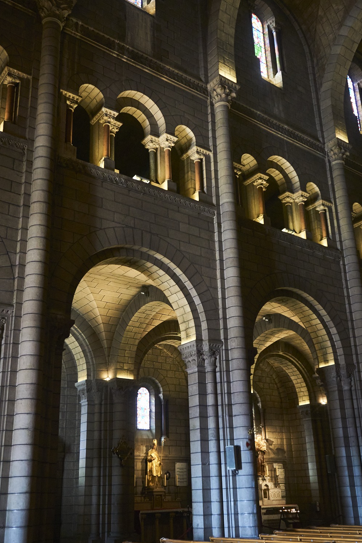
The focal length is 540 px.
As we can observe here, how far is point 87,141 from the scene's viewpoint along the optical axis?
18642mm

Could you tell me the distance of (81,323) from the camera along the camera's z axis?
56.1 ft

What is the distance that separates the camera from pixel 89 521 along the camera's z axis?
50.0 feet

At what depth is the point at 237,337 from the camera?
13325 millimetres

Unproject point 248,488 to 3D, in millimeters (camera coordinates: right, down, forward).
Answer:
(1517, 4875, 11913)

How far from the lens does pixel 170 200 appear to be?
13.9 metres

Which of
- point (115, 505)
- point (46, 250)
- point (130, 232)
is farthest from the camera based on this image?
point (115, 505)

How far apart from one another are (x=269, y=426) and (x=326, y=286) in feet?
31.6

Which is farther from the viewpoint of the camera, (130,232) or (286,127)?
(286,127)

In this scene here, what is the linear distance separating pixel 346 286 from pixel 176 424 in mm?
9023

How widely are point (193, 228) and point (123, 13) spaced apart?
643 centimetres

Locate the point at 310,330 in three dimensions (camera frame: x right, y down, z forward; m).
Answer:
(4.14, 1.88, 17.12)

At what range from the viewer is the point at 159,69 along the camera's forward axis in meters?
15.2

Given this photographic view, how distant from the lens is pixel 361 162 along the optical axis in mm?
20624

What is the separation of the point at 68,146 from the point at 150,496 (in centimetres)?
1272

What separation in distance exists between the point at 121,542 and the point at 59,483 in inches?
132

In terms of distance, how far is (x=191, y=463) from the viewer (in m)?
12.3

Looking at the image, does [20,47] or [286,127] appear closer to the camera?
[20,47]

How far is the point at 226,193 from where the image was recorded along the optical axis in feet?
48.4

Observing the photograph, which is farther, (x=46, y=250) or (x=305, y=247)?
(x=305, y=247)

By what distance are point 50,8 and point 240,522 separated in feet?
41.2

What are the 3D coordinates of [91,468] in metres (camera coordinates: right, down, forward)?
(-2.69, 5.92, 15.98)

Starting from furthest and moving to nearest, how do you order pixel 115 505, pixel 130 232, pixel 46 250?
pixel 115 505 > pixel 130 232 > pixel 46 250
